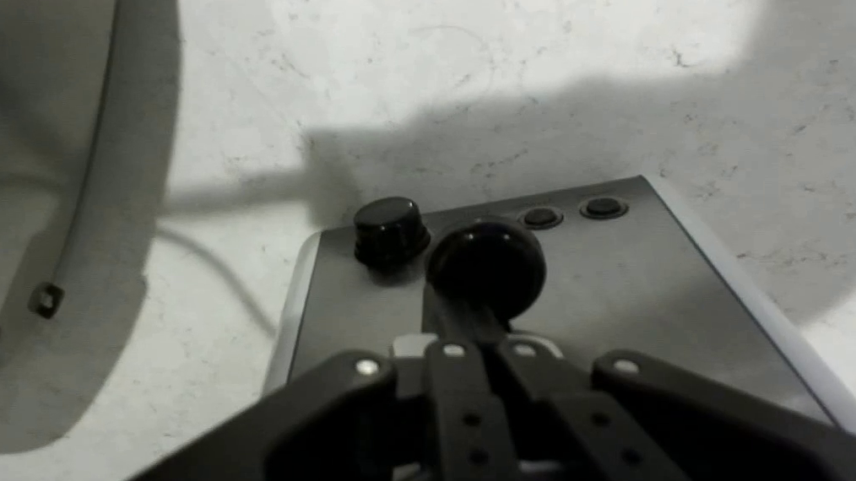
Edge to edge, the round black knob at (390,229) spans 26 millimetres.
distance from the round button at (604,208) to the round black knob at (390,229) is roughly 78 millimetres
